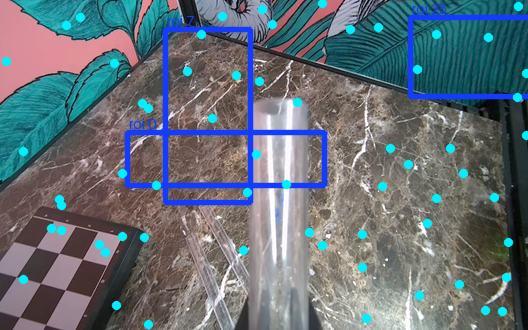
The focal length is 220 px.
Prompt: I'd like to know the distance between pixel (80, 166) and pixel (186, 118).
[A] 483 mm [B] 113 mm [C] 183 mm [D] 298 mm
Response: [C] 183 mm

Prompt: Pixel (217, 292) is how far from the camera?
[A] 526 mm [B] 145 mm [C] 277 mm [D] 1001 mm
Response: [C] 277 mm

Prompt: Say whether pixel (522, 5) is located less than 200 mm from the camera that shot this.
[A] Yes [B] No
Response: [B] No

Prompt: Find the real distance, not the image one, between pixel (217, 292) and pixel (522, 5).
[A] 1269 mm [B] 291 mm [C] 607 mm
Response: [C] 607 mm

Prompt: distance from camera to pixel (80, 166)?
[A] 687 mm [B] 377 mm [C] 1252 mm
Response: [B] 377 mm

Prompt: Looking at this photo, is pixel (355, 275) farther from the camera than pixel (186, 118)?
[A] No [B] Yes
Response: [A] No

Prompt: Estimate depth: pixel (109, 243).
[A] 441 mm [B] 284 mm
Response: [B] 284 mm

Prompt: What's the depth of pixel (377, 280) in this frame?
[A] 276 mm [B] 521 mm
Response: [A] 276 mm

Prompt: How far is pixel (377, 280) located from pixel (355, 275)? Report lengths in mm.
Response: 28 mm

